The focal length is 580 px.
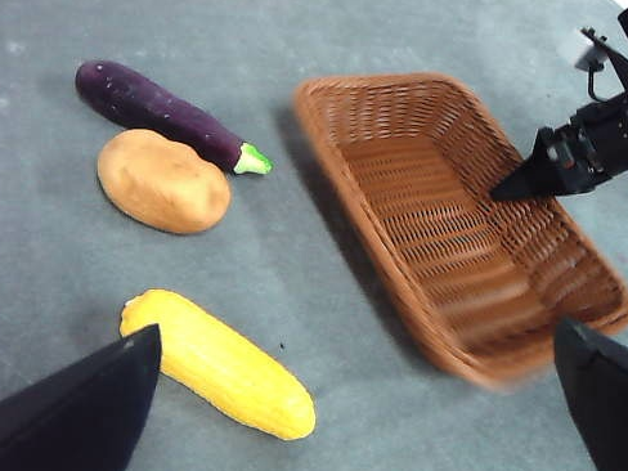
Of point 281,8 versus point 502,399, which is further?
point 281,8

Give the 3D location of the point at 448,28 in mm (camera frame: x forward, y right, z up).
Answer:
(783, 183, 283)

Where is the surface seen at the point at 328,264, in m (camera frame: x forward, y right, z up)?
(0.470, 0.012, -0.023)

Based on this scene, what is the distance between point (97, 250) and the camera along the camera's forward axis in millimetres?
422

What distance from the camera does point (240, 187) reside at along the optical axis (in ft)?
1.633

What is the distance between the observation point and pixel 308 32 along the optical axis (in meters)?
0.675

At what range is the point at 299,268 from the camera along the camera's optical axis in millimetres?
460

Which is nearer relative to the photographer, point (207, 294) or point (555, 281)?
point (207, 294)

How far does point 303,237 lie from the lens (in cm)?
48.1

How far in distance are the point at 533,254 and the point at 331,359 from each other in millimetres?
216

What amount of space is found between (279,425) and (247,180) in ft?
0.732

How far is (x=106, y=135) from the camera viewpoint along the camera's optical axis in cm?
49.2

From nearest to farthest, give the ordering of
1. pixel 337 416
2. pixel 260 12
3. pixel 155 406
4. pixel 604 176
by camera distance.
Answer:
pixel 155 406
pixel 337 416
pixel 604 176
pixel 260 12

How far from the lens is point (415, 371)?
429 mm

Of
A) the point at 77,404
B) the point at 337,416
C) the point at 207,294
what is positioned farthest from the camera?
the point at 207,294

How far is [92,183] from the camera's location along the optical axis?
0.458 meters

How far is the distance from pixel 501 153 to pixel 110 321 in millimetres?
363

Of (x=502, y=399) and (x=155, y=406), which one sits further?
(x=502, y=399)

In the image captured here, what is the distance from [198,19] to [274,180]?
9.13 inches

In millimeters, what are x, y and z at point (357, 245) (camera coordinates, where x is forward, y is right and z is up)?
(492, 36, -8)

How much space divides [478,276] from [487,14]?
0.514 metres

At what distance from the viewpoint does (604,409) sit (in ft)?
0.352
